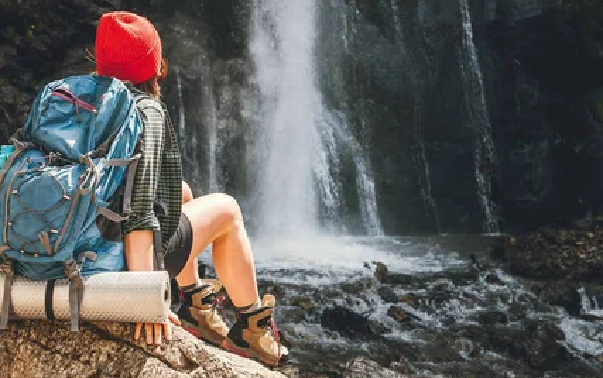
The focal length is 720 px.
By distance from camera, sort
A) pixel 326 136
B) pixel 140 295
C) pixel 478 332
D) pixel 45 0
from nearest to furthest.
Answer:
pixel 140 295
pixel 478 332
pixel 45 0
pixel 326 136

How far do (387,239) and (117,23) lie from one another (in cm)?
1257

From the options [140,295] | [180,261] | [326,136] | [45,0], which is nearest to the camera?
[140,295]

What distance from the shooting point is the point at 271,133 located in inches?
625

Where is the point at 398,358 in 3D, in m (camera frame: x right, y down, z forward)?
(1.11, 1.94, 8.27)

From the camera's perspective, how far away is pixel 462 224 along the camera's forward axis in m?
16.9

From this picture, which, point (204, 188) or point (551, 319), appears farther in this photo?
point (204, 188)

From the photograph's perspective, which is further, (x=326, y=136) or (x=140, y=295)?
(x=326, y=136)

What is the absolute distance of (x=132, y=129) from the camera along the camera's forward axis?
3.09 meters

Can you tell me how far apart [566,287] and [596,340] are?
5.19 ft

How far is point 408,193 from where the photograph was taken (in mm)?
16626

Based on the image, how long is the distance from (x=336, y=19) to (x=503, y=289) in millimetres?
8375

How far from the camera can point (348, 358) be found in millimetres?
8062

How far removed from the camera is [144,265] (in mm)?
3087

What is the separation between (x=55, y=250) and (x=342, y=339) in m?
6.25

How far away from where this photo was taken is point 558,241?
1353 cm

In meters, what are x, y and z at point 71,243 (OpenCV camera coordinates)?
(-0.94, 0.22, 2.90)

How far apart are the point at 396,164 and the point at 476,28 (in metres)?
3.74

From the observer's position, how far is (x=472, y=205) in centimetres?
1702

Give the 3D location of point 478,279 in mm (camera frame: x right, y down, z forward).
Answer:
(2845, 1467, 11710)

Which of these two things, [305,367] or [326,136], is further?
[326,136]

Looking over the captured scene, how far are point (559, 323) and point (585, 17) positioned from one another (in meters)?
9.00

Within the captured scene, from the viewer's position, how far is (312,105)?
16458 mm
